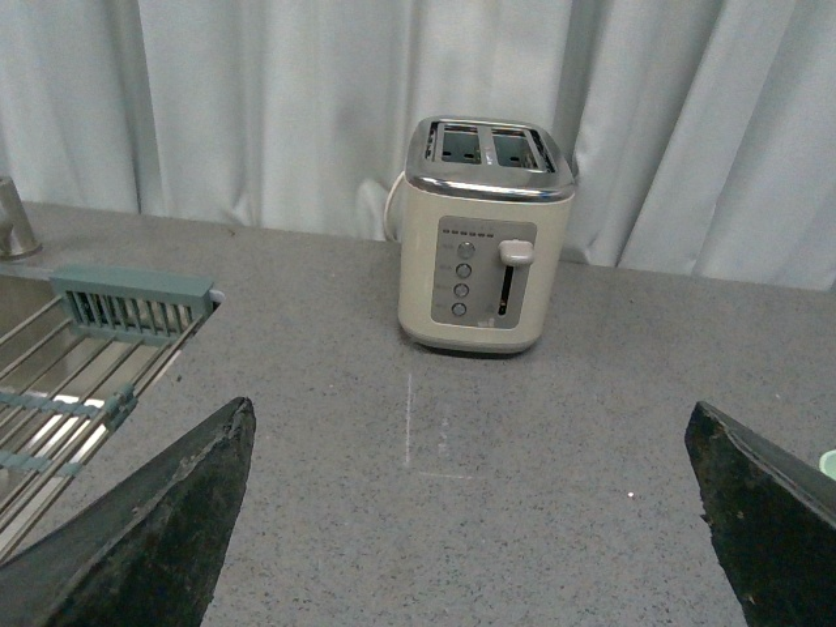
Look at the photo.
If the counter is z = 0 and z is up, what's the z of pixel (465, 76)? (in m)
0.227
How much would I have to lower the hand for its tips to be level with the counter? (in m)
0.249
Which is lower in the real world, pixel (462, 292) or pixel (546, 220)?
pixel (462, 292)
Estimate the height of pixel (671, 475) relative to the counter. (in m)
0.000
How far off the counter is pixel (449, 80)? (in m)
0.221
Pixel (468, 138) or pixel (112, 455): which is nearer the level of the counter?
pixel (112, 455)
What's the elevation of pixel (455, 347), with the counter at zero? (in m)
0.016
